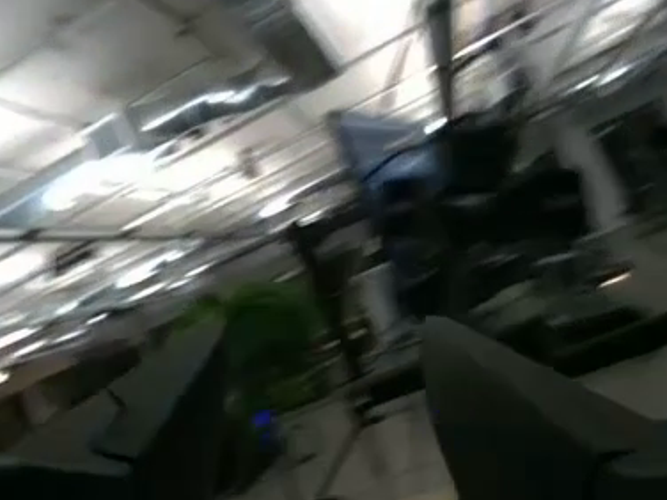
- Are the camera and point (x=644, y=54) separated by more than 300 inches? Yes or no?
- No
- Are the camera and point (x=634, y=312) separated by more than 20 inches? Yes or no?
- Yes
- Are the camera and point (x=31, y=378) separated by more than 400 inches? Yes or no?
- No
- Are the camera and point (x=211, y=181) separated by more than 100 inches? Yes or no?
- Yes
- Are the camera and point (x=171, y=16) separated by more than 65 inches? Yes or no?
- Yes
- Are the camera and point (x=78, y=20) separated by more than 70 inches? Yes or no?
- Yes
